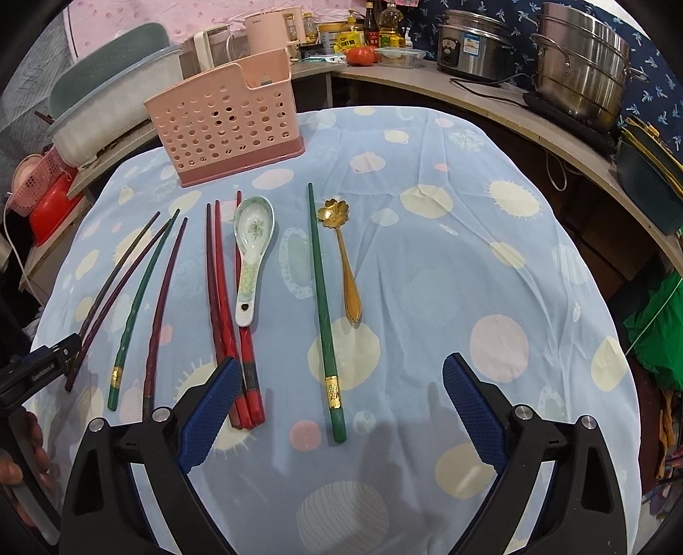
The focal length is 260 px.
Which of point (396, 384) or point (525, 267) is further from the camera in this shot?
point (525, 267)

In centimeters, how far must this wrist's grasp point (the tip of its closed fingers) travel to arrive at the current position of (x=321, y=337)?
4.3

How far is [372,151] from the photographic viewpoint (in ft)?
0.97

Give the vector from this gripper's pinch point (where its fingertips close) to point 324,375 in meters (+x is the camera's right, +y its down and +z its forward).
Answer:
(-0.013, 0.018, 0.029)

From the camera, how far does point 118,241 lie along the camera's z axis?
0.26 meters

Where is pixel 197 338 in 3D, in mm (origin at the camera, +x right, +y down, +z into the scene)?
(-110, 39, 175)

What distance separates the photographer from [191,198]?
0.28m

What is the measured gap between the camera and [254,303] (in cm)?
17.8

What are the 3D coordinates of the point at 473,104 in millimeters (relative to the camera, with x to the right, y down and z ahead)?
(269, -379, 403)

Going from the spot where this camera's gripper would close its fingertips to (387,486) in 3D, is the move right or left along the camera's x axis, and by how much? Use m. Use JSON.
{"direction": "right", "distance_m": 0.023}

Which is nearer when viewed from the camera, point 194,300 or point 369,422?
point 369,422

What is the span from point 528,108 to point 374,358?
74.1cm

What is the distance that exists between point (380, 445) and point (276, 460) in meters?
0.06

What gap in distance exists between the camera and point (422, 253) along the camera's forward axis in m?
0.20

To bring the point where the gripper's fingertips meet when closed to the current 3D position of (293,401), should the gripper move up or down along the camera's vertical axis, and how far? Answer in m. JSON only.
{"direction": "down", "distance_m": 0.033}

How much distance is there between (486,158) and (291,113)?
0.823 feet

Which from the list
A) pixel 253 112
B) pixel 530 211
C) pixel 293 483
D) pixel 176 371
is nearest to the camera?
pixel 293 483

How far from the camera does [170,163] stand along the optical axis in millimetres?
345

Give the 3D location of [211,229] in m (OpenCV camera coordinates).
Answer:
(-0.135, -0.059, 0.242)

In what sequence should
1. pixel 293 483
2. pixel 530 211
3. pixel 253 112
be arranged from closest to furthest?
pixel 293 483
pixel 530 211
pixel 253 112

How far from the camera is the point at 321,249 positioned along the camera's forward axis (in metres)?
0.21

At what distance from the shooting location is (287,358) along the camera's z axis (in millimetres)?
165

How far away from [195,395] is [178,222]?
25.6 cm

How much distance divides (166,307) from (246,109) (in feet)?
0.77

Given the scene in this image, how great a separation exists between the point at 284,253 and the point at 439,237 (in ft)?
0.42

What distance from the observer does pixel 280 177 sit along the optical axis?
281mm
